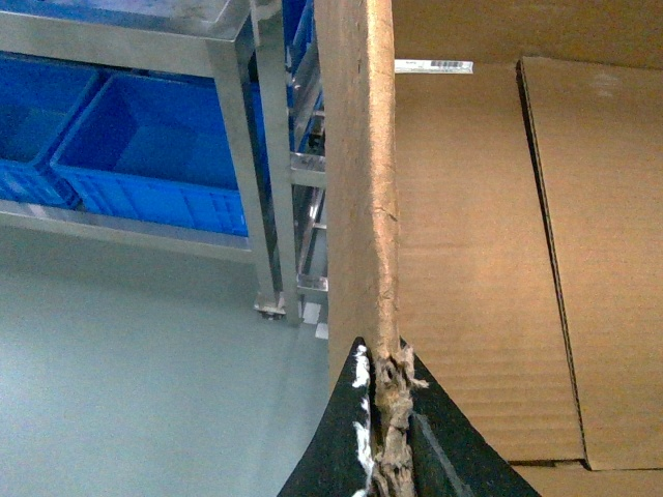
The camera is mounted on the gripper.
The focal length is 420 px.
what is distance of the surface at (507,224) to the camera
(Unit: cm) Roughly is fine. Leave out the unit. 29
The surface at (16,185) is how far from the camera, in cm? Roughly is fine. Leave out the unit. 92
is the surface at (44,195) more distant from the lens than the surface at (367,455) yes
